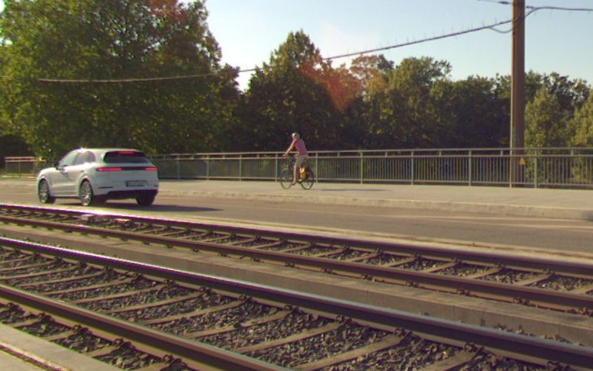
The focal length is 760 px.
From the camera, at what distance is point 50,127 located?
150 ft

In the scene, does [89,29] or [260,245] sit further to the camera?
[89,29]

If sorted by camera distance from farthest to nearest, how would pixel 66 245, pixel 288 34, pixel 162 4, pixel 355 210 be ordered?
pixel 288 34 → pixel 162 4 → pixel 355 210 → pixel 66 245

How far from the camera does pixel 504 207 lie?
1808 centimetres

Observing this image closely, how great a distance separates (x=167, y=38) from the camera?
4815cm

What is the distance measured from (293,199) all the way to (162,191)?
4230mm

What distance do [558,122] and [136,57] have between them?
2591 cm

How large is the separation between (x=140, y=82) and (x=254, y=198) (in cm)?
2144

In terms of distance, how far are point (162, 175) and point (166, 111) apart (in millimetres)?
25461

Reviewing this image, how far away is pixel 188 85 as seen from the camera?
48760 mm

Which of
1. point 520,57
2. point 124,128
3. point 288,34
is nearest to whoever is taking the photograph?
point 520,57

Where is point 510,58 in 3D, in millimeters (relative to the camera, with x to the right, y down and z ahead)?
(6872, -3960, 23588)

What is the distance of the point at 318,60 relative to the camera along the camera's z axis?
6476cm

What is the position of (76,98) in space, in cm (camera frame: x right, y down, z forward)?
(-1211, -481, 4540)

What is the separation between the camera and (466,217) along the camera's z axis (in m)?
17.9

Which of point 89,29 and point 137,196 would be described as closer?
point 137,196

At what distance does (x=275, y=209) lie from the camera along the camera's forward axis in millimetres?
22104

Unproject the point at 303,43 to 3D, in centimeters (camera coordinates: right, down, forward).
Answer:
(64, -1160, 6463)

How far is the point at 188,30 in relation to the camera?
170 ft

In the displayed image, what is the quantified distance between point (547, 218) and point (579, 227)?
2.20m

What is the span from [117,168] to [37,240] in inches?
373

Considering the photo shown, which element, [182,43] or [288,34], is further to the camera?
[288,34]

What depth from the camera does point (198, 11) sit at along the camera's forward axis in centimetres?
5129
